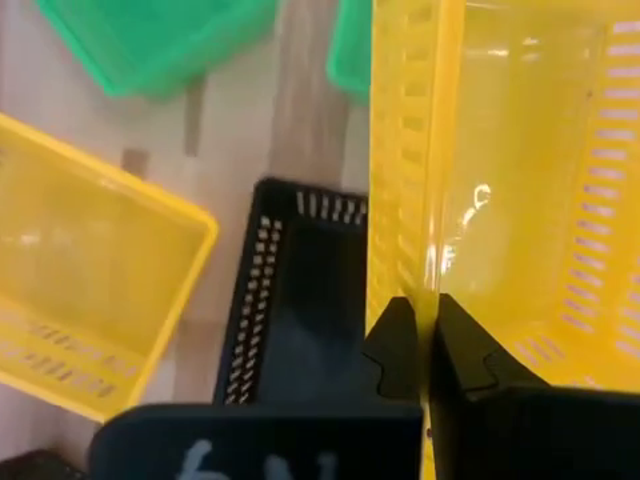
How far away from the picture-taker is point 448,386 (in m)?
0.070

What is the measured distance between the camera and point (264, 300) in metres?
0.260

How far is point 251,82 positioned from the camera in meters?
0.276

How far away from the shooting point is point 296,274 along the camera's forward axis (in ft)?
0.897

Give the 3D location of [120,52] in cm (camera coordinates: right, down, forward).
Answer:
(-11.9, -11.3, 27.3)

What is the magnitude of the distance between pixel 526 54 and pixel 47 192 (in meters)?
0.274

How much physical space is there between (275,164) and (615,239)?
19.2cm

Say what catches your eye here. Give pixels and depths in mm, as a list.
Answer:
- black basket (294, 314): 273 mm

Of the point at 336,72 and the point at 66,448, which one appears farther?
the point at 66,448

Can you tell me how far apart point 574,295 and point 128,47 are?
0.284m

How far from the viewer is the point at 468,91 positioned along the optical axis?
0.152 meters

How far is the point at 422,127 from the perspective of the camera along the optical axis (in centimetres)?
8.7

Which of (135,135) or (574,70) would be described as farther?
(135,135)

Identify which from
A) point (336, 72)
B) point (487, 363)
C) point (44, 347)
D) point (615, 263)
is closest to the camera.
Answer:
point (487, 363)

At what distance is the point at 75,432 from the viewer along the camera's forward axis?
0.914 feet

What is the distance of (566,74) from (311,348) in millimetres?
202

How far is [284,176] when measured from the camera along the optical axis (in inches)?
10.84

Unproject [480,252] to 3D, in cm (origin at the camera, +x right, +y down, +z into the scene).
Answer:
(6.5, 0.5, 16.9)
